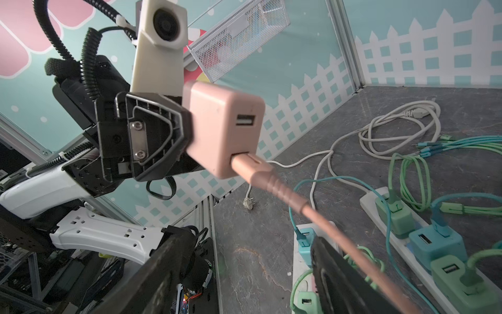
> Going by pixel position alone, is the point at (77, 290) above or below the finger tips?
Below.
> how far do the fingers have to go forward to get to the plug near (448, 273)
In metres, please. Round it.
0.04 m.
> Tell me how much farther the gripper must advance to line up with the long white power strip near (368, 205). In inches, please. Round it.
7 in.
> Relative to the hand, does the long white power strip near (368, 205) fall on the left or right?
Right.
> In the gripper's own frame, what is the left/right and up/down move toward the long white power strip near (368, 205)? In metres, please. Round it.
Right by 0.22 m and down by 0.13 m.
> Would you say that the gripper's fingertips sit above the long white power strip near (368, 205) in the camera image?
No.
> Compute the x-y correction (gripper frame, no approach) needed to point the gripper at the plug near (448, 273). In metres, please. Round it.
Right by 0.20 m and down by 0.09 m.
